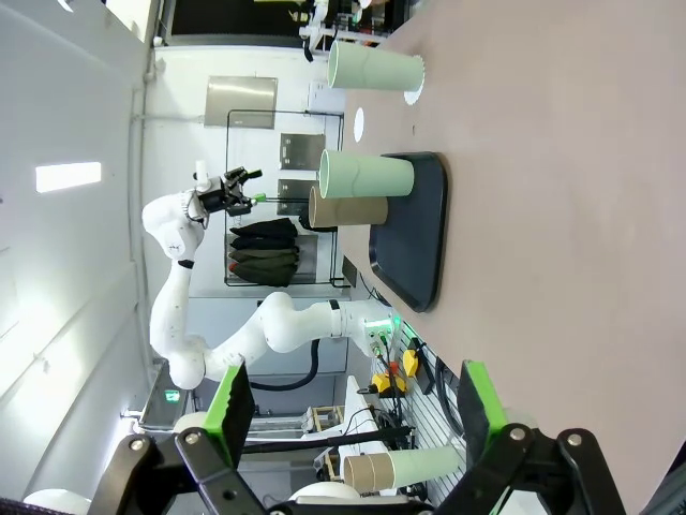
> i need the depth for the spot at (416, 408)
1.006 m.
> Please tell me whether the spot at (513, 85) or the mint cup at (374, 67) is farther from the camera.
The mint cup at (374, 67).
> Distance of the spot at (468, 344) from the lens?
0.500 m.
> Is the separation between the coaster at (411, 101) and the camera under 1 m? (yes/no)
Yes.
